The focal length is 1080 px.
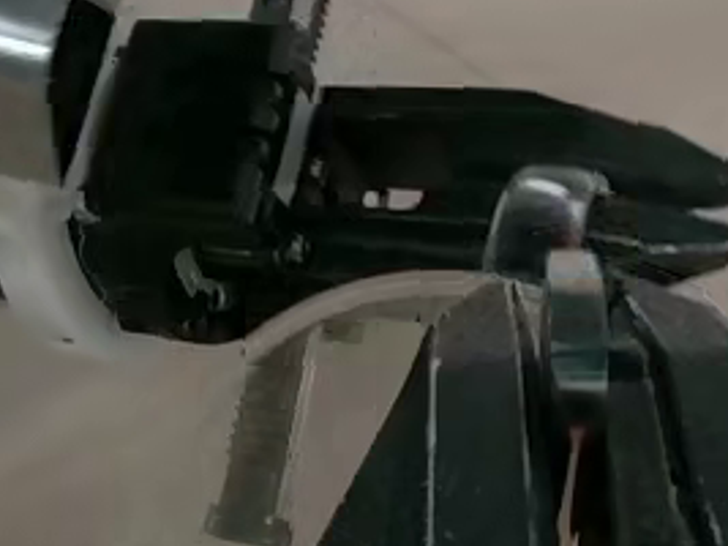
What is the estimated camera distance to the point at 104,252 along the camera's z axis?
18.2 cm

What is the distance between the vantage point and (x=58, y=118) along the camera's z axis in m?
0.15

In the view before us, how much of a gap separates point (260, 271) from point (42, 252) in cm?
3.5

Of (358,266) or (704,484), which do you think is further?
(358,266)

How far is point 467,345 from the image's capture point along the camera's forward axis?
0.263 feet

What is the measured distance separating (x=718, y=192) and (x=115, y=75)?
105 mm

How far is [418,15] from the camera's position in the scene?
0.39 metres

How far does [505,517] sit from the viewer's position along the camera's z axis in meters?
0.06

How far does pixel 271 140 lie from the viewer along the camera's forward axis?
0.18 metres

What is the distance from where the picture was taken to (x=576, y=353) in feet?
0.25

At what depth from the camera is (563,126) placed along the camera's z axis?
18.4cm

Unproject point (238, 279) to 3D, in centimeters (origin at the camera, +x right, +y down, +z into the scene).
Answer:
(-2.1, 0.1, 18.7)

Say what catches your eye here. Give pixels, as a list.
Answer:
- spoon (546, 222)

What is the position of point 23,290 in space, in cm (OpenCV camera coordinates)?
(-5.7, 0.3, 18.8)
